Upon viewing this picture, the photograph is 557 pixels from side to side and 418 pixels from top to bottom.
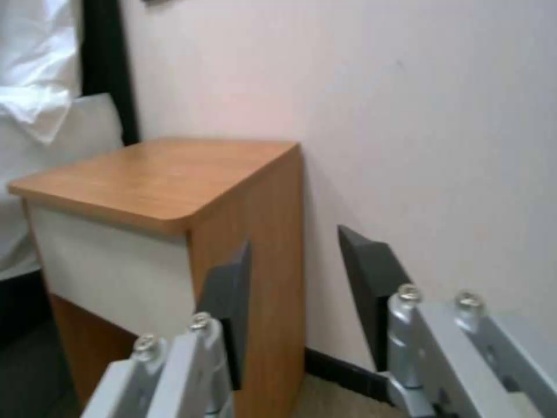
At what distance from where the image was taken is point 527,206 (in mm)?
421

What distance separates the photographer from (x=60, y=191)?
38.4cm

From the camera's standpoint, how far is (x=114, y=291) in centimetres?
39.2

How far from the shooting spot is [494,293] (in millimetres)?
470

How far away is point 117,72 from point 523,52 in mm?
810

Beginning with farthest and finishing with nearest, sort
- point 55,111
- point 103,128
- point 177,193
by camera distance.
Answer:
point 103,128 → point 55,111 → point 177,193

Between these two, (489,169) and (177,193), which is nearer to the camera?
(177,193)

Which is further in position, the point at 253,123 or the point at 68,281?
the point at 253,123

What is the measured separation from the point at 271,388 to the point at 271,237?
22.4cm

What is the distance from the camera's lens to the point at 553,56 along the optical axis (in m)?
0.369

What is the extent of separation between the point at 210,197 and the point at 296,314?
34.8 cm

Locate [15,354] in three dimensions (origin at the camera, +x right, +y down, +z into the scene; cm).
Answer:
(-50.0, 20.6, 52.9)

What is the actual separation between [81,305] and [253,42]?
0.467m

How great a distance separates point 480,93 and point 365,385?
49.1 centimetres

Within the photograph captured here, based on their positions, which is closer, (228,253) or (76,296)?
(228,253)

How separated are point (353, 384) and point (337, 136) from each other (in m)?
0.425

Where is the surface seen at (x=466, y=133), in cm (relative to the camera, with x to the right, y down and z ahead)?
(29.3, -9.0, 43.3)

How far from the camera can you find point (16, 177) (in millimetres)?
509

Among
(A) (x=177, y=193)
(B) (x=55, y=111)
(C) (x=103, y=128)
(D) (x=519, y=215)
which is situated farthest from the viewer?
(C) (x=103, y=128)

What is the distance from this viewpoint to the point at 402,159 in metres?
0.483

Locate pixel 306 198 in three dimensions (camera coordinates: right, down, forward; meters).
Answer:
(0.057, -0.019, 0.584)

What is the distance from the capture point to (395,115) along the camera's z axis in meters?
0.471

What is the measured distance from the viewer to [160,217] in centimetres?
28.8
